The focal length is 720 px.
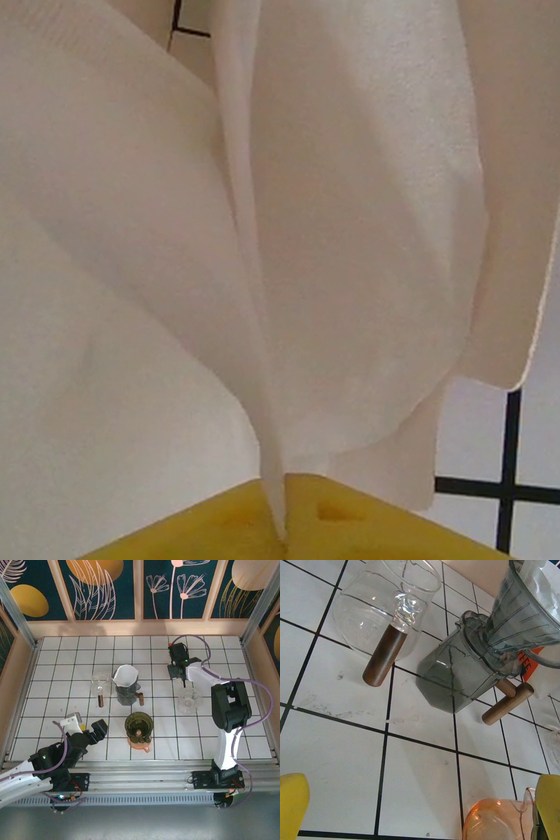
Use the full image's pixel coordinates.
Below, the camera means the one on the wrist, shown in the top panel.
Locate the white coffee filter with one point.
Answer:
(361, 171)

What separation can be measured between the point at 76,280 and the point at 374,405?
0.230 ft

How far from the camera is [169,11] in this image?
17.6 cm

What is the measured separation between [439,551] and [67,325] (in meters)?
0.109

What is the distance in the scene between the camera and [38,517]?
0.517 ft

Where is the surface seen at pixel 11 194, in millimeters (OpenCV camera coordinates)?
(-58, -18, 153)

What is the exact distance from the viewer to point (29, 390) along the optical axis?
15.7 cm

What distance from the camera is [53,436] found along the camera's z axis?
158 mm

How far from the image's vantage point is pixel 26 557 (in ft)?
0.514

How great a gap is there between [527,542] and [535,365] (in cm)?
4.4

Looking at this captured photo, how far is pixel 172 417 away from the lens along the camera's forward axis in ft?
0.538

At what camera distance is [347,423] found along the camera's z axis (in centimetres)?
15.6

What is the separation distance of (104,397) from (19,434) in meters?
0.020

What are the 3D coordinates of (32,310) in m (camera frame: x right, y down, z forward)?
(-0.055, 0.007, 0.157)

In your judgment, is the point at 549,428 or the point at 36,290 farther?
the point at 549,428

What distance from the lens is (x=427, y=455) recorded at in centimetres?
17.4
